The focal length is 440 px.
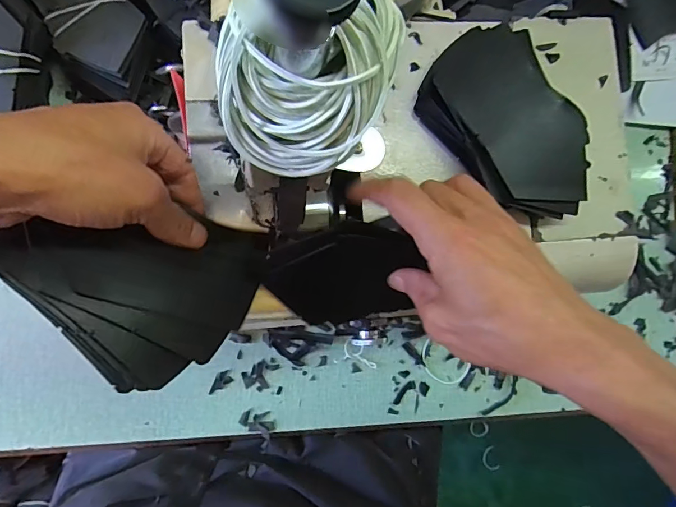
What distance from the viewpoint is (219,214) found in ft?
1.018

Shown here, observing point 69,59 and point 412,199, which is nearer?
point 412,199

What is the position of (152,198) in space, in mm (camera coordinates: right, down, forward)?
(-94, -28, 222)

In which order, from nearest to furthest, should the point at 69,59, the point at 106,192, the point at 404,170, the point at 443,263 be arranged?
the point at 106,192 → the point at 443,263 → the point at 404,170 → the point at 69,59

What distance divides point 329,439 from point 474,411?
0.162 meters

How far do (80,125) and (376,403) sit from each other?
37.7 centimetres

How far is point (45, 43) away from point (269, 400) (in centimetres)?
39.9

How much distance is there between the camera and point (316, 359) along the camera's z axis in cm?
45.4

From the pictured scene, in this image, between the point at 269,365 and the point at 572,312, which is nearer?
the point at 572,312

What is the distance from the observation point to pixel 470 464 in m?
1.376

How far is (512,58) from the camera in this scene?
31.8 centimetres

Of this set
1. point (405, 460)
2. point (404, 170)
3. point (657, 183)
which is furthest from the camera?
point (657, 183)

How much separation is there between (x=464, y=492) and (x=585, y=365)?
140.8cm

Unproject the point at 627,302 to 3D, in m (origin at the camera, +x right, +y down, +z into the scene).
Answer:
(0.350, 0.059, 0.526)

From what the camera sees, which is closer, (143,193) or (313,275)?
(143,193)

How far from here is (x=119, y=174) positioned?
0.675 ft

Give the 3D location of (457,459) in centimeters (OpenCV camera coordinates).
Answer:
(37.9, 65.1, 138.1)

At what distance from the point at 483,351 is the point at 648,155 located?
0.492 meters

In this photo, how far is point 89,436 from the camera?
0.419m

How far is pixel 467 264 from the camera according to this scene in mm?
218

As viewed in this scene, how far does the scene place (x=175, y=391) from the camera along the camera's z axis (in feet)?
1.420

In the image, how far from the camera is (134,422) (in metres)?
0.424

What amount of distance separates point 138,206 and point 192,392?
275 mm
